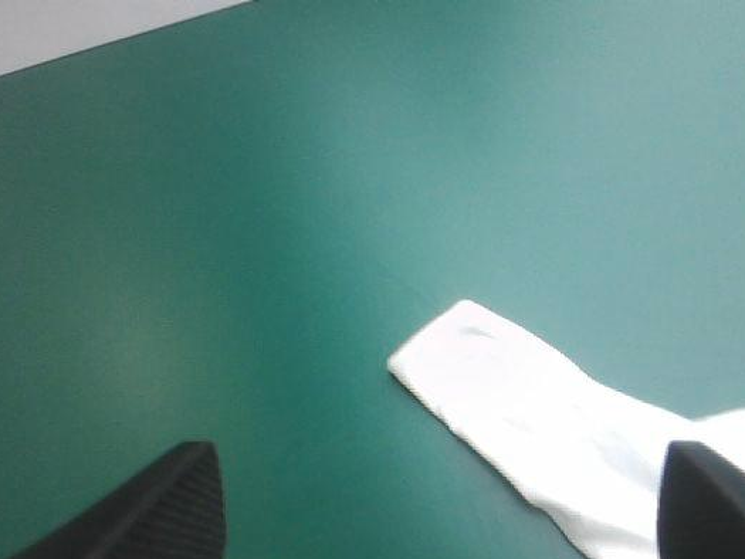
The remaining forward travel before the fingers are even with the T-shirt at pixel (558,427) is 217 mm.
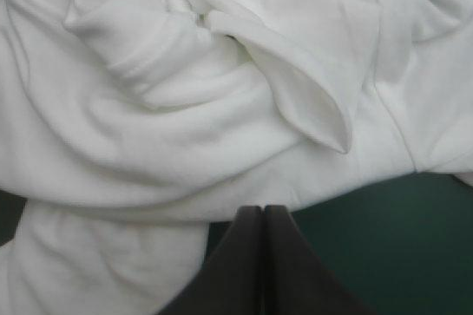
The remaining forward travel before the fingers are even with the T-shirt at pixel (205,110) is 58 mm.
